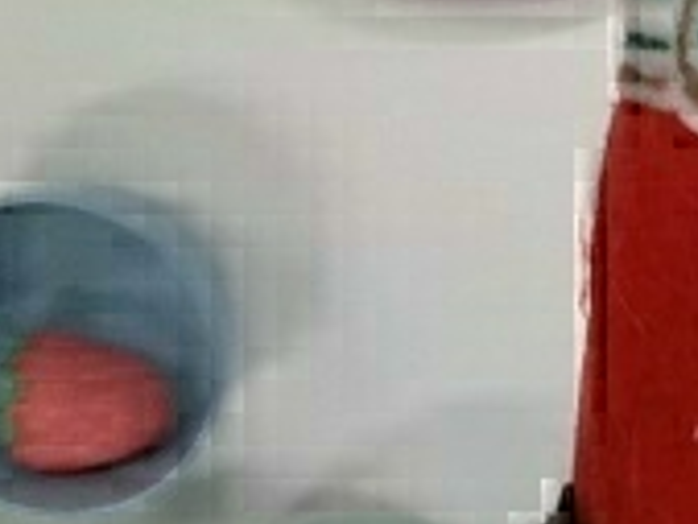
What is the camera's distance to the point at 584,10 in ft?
1.463

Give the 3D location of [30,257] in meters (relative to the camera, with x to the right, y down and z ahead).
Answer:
(-0.107, -0.001, 0.460)

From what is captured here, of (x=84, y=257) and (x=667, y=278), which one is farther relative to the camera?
(x=84, y=257)

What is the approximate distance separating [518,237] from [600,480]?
0.296 meters

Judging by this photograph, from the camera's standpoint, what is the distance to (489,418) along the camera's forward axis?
0.420 m

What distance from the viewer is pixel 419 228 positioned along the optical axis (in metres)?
0.442

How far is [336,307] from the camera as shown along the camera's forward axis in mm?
441

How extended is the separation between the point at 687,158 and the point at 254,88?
13.22 inches

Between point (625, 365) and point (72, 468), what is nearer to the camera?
point (625, 365)

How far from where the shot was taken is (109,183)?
467mm

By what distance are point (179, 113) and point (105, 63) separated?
0.033 meters

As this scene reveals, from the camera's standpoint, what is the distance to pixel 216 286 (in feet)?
1.481

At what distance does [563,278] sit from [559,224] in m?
0.019

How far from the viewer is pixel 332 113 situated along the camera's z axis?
17.99 inches

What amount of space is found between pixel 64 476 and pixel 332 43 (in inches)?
6.84

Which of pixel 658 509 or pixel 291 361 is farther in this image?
pixel 291 361

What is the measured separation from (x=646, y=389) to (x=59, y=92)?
371 millimetres

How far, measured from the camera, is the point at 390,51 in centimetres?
45.8

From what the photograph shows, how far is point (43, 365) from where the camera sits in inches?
17.31

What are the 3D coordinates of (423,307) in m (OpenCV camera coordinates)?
(0.025, 0.015, 0.435)

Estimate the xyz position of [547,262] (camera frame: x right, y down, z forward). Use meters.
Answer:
(0.067, 0.000, 0.430)
